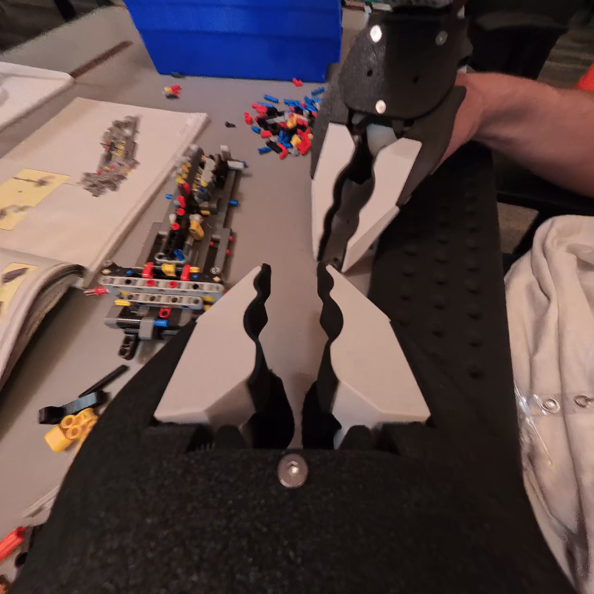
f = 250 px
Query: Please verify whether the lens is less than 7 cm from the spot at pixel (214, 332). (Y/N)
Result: N
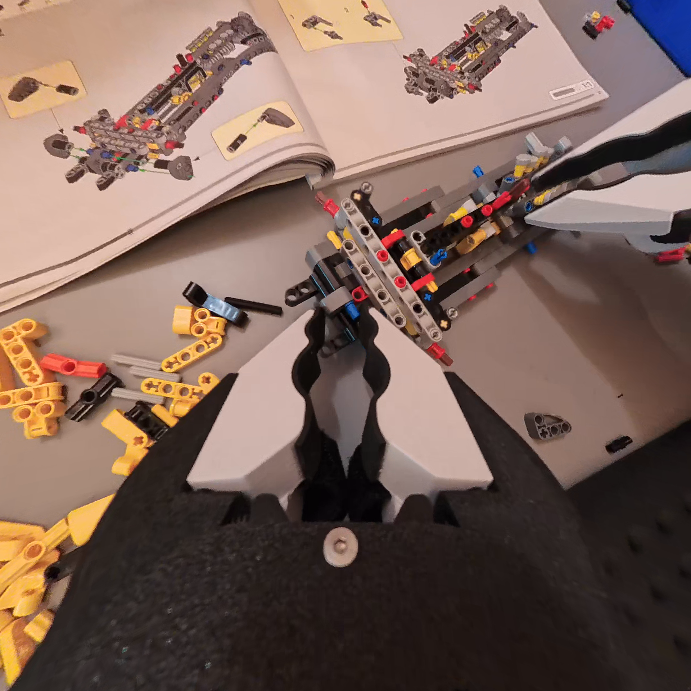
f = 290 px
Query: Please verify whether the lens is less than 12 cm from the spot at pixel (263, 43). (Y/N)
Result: N
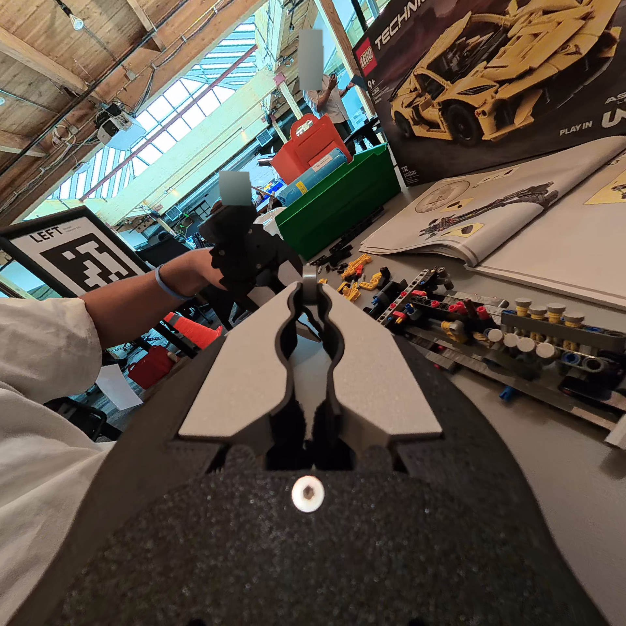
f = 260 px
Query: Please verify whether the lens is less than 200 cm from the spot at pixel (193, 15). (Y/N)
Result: N
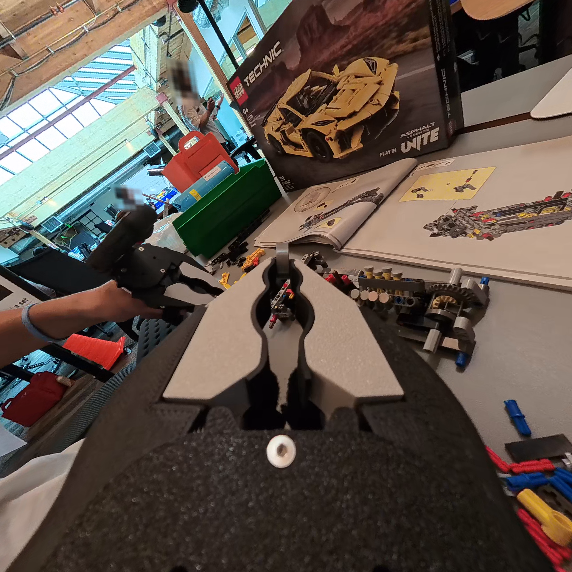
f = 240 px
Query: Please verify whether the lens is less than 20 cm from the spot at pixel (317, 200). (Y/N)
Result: N
